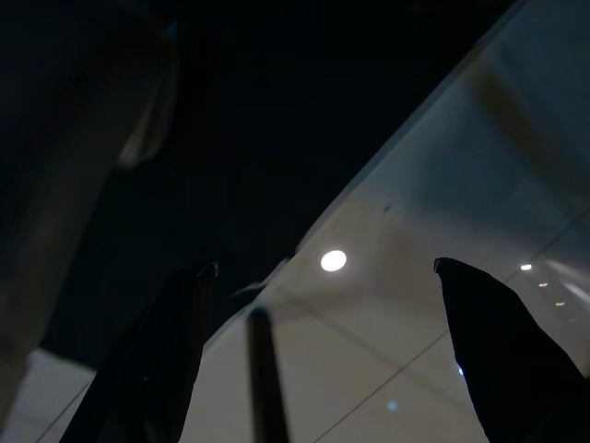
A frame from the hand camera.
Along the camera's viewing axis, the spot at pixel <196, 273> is 10 cm out.
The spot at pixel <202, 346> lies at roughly 10 cm from the camera.
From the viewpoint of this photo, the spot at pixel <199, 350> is 9 cm away.
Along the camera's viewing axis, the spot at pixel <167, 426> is 7 cm out.
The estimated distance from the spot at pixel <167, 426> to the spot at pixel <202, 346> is 3 cm.
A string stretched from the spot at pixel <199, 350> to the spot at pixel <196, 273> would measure 2 cm.
